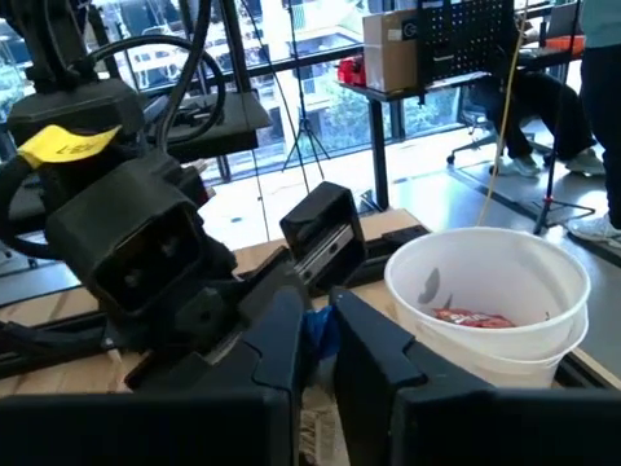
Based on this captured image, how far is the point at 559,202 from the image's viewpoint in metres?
2.481

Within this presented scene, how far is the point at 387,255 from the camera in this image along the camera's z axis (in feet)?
1.890

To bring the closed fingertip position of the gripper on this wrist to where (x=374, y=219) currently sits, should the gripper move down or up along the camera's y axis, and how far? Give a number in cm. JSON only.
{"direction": "up", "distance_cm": 4.1}

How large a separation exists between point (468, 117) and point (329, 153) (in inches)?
43.75

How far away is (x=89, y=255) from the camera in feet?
0.488

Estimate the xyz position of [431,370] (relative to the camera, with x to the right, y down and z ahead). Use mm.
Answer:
(18, 21, 66)

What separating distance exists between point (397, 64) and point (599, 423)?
2.208m

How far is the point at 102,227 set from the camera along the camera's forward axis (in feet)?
0.495

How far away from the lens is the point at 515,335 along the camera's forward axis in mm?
280

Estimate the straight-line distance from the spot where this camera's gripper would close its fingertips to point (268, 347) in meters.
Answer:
0.040

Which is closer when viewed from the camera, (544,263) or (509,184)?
(544,263)

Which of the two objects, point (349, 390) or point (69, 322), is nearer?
point (349, 390)

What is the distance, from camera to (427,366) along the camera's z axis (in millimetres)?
66

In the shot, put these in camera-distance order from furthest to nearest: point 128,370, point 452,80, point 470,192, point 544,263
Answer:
point 470,192, point 452,80, point 128,370, point 544,263

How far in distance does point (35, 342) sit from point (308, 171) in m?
3.099

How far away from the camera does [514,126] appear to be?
8.880 ft

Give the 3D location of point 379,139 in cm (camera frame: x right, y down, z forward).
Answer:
(39.6, -54.3, 247.5)

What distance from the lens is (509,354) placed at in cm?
28.7

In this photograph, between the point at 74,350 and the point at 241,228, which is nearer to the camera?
the point at 74,350

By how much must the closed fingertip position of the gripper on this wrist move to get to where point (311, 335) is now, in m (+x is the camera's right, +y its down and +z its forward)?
(-0.003, 0.003, -0.020)

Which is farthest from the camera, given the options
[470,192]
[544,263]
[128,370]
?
[470,192]

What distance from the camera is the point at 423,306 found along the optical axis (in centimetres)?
41.7

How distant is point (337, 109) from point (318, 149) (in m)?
0.355

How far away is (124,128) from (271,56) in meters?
3.351

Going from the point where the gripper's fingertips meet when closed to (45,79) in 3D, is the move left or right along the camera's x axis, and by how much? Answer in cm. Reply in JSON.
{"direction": "left", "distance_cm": 13.4}

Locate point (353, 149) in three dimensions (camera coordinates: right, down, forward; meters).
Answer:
(0.363, -0.712, 3.638)

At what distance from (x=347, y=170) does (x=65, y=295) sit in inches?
111.07
